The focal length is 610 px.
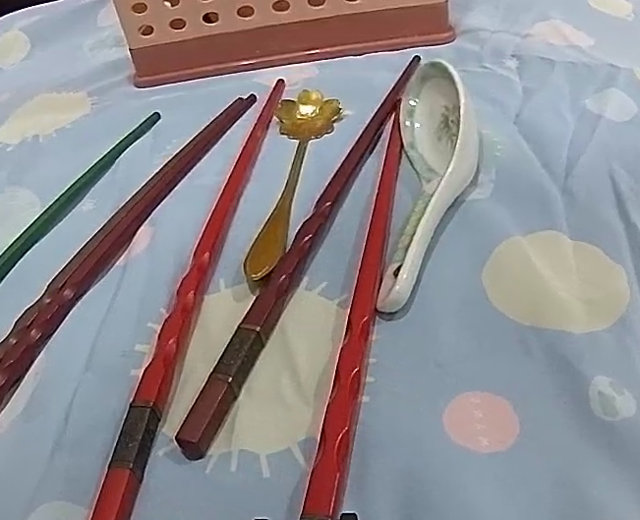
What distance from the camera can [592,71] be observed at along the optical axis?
0.873 ft

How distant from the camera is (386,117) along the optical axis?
0.257 metres

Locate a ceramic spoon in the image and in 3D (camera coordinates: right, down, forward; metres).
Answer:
[433, 172], at (0.041, -0.033, 0.221)

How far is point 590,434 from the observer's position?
0.131 m

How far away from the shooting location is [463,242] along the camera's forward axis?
0.190m

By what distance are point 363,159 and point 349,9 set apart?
0.124m

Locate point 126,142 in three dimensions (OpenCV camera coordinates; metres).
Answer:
(-0.090, -0.058, 0.275)

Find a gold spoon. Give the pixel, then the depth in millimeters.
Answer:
[290,182], 227 millimeters

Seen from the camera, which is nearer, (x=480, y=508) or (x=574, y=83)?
(x=480, y=508)

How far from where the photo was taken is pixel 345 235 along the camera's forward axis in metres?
0.200

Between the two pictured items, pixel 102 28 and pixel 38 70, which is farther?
pixel 102 28

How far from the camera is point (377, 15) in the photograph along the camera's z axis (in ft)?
1.030

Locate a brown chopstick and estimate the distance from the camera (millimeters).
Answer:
(305,251), 192 millimeters

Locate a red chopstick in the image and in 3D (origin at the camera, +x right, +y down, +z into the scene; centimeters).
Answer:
(354,339), at (0.9, 2.1, 16.0)

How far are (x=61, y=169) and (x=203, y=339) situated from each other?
0.149 m

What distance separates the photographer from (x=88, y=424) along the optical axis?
0.490ft

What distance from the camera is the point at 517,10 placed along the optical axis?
35.5 centimetres

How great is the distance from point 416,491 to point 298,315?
6.5cm

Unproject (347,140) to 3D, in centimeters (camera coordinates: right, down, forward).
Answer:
(1.1, -4.9, 24.7)

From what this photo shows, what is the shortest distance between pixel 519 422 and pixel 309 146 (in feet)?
0.485

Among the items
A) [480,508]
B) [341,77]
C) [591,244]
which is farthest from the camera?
[341,77]
